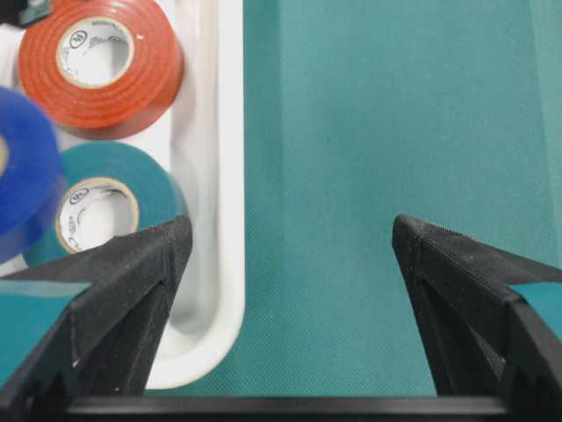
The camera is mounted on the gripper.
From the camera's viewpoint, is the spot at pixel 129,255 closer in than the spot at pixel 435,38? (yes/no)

Yes.

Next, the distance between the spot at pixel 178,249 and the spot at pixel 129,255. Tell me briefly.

Close to 31 mm.

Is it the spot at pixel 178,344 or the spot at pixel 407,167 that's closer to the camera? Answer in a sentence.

The spot at pixel 178,344 is closer to the camera.

